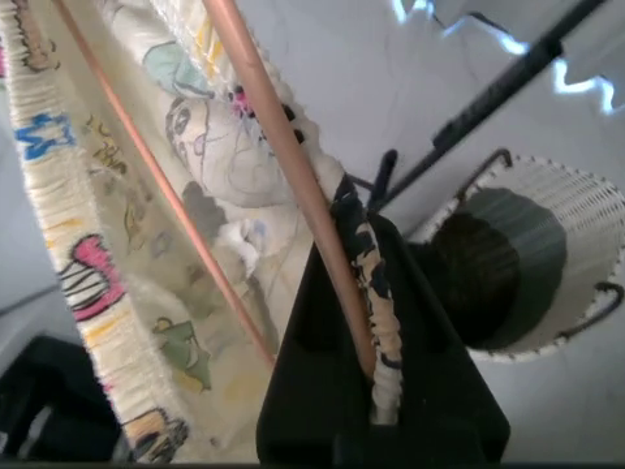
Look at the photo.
The surface at 367,72 and the surface at 537,130: distance? Reply in plain English. The surface at 537,130 lies at a distance from the surface at 367,72 of about 1.9 ft.
Need depth of the surface at 7,171 from the camera. Reply in plain English. The depth of the surface at 7,171 is 3.5 ft.
Please tell me the depth of the surface at 576,110 as seen from the camera. Reply in plain English. Relative to the camera, the surface at 576,110 sits at a depth of 4.5 ft.
Which one is closer to the lens, the surface at 340,89 or the surface at 582,301, in this image? Reply in plain English. From the camera's viewpoint, the closer of the surface at 340,89 and the surface at 582,301 is the surface at 582,301.
If I'm looking through this camera, how far away is the surface at 367,72? Reply in plain English. The depth of the surface at 367,72 is 4.2 ft.
